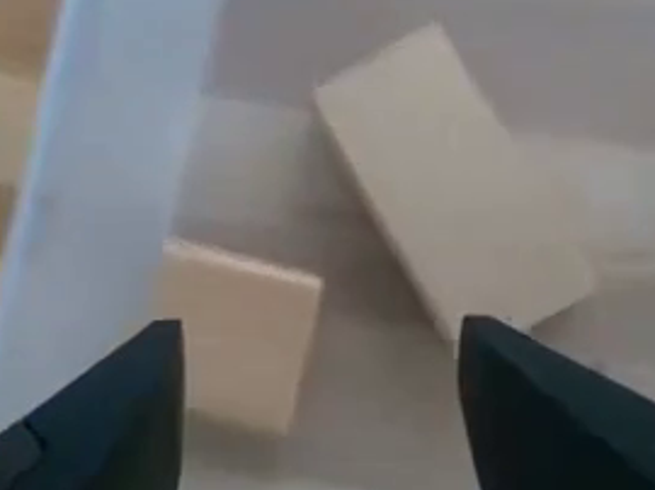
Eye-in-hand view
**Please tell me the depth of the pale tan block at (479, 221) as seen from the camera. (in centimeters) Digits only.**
15.8

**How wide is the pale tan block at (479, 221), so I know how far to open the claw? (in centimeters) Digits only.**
3.2

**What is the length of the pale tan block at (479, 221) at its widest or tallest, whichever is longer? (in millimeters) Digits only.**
62

